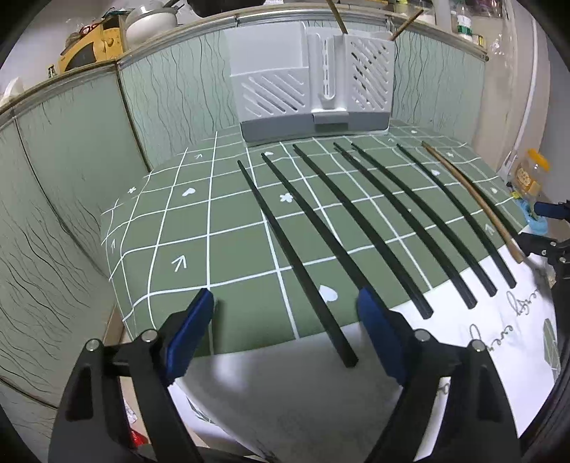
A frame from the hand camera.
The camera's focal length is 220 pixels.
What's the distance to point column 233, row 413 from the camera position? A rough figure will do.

roughly 8 cm

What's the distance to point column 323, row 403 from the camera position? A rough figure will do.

roughly 8 cm

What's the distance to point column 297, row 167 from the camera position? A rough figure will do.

roughly 24 cm

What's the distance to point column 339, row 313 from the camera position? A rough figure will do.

roughly 12 cm

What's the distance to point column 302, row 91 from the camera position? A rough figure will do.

roughly 25 cm

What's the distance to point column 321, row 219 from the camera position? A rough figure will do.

roughly 18 cm

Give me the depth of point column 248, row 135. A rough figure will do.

roughly 28 cm

